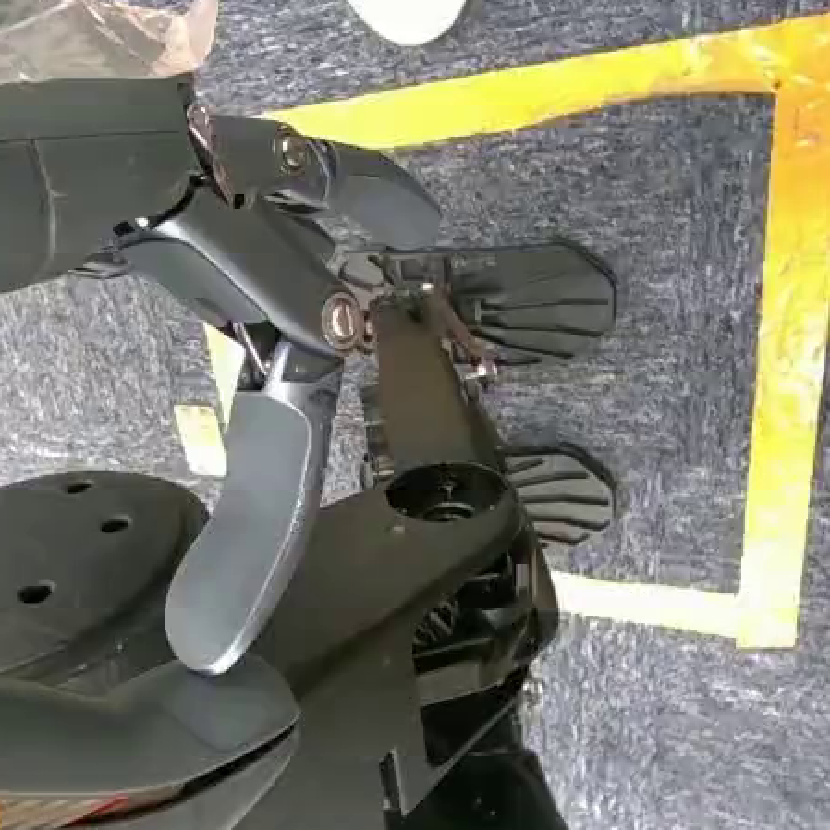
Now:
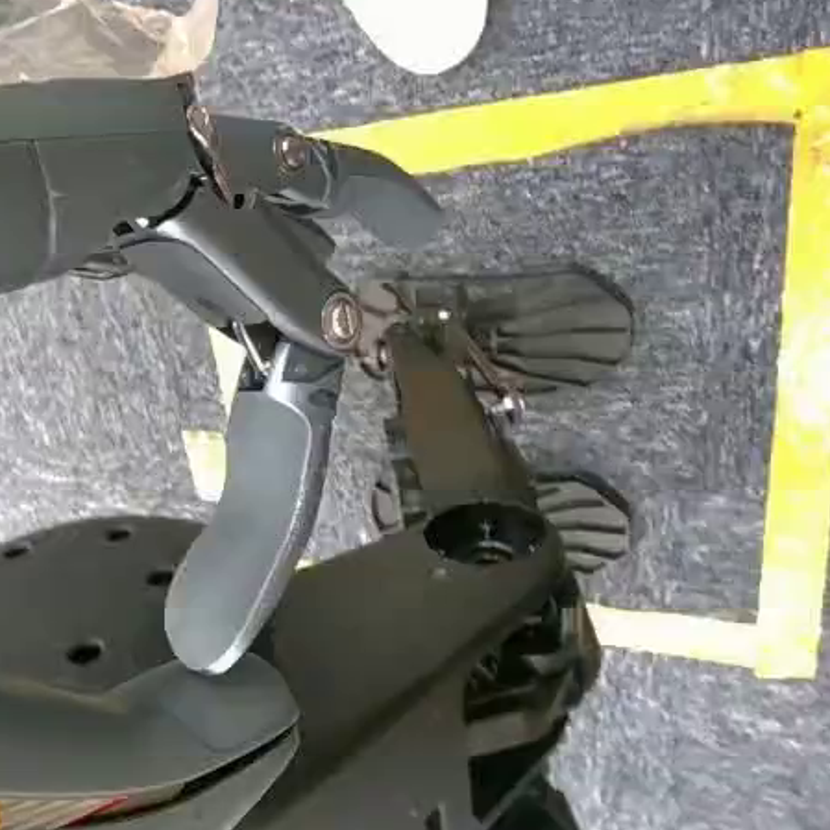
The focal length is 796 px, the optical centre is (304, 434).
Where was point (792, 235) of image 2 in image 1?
[772, 206]
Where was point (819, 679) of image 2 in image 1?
[799, 648]
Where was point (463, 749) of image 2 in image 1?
[414, 697]
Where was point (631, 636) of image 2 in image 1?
[616, 607]
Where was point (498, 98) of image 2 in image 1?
[482, 70]
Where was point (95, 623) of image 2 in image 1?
[50, 568]
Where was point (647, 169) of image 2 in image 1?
[630, 140]
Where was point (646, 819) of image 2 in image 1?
[630, 788]
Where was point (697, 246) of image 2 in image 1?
[679, 218]
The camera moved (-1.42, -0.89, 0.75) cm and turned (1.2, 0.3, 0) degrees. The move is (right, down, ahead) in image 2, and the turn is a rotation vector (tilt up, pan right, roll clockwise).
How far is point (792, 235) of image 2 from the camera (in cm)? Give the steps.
In image 1: (772, 206)
Lens distortion: small
Without the rotation = (772, 206) rotated by (-1.2, -0.3, 0) degrees = (764, 225)
Shift in x = 764 - 792 = -28 px
Pixels from centre = 764 - 304 = 460 px
Depth = (focal length * move right - pixels from centre * move ahead) / shift = (796 * (-1.42) - 460 * 0.75) / (-28) = (-1130.32 - 345) / (-28) = -1475.32 / (-28) = 52.7 cm
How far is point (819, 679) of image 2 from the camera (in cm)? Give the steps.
In image 1: (799, 648)
Lens distortion: too large to triangulate
Estimated depth: about 63.9 cm
